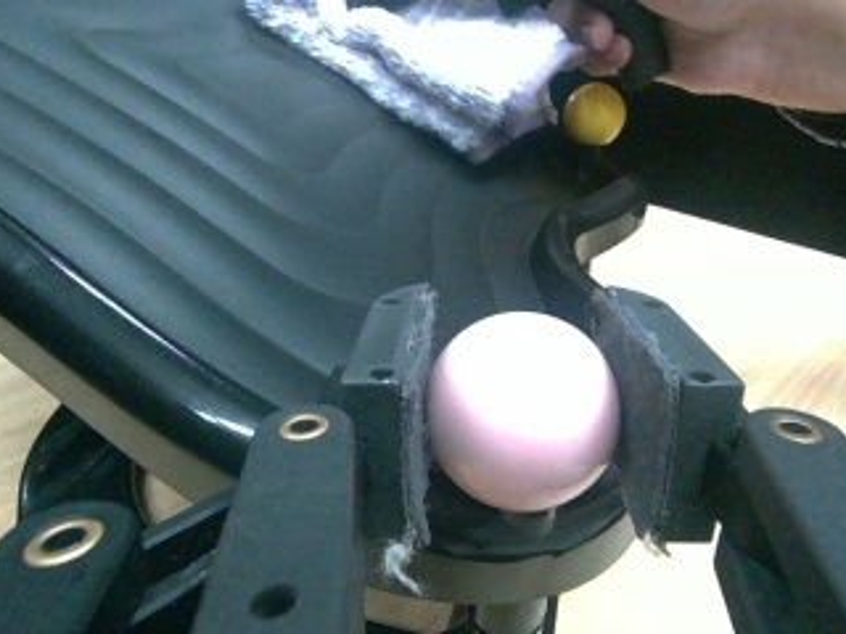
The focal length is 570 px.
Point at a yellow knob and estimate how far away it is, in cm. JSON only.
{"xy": [593, 109], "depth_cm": 28.2}
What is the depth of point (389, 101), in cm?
24.2
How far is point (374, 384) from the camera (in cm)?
7.6
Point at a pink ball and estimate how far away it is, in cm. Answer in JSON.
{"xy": [522, 392], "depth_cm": 8.9}
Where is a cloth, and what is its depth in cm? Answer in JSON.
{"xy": [453, 62], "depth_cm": 23.8}
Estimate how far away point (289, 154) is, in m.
0.194
